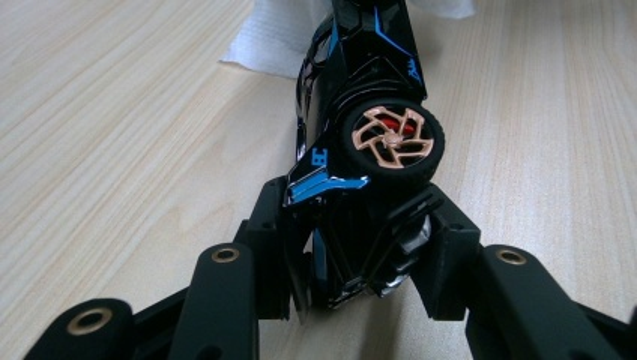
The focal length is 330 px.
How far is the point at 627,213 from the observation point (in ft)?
0.41

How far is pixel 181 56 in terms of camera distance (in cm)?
20.0

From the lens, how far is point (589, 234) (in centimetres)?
12.1

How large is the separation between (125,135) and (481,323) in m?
0.17

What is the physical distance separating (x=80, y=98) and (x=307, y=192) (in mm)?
176

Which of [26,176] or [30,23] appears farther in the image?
[30,23]

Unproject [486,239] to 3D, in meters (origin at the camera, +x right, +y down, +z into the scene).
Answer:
(0.064, 0.022, 0.123)

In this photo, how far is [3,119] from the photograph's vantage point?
17.6cm

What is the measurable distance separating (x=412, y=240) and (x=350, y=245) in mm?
14

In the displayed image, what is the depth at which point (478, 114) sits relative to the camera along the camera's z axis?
0.16m

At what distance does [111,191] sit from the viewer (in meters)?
0.15

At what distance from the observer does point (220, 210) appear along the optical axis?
137mm

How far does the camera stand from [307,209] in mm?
80

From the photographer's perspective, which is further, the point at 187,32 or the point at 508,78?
the point at 187,32

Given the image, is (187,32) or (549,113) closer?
(549,113)

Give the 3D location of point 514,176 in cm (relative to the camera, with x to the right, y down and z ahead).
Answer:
(8.3, -0.2, 13.8)

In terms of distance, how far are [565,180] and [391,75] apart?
0.334ft
